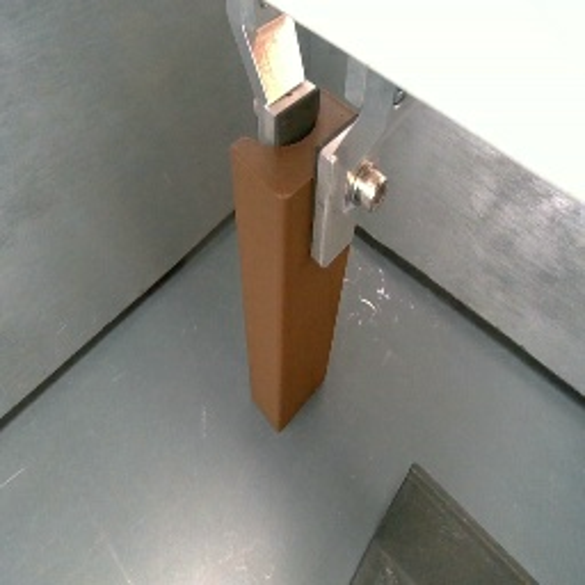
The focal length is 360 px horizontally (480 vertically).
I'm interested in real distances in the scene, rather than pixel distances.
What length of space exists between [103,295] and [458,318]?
26.9 cm

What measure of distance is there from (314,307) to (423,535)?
0.107m

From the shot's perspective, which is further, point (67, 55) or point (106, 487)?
point (67, 55)

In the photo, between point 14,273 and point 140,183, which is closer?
point 14,273

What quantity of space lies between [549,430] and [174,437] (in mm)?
249

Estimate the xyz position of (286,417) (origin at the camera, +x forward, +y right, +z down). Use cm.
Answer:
(23.2, 0.1, 5.9)

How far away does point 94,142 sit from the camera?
0.256 m

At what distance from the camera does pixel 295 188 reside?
0.127 meters

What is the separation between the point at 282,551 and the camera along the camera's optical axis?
20.2 centimetres

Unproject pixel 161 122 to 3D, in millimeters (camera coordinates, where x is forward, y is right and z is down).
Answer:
(282, -99, -103)

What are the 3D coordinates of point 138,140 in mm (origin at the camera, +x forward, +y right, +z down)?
(273, -113, -89)

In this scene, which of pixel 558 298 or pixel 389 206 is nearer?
pixel 558 298

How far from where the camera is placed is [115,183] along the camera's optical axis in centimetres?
26.4

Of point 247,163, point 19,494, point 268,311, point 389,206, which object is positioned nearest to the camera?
point 247,163

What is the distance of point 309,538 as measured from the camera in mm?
205

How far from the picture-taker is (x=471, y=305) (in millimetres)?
268

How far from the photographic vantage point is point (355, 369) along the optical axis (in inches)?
10.12

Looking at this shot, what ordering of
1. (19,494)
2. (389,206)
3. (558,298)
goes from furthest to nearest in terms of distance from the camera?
(389,206)
(558,298)
(19,494)

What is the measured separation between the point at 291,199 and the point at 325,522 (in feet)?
0.498

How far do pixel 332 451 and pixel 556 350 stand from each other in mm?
165

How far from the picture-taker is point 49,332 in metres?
0.240

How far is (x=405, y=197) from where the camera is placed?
0.295 meters

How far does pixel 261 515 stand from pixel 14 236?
8.11 inches
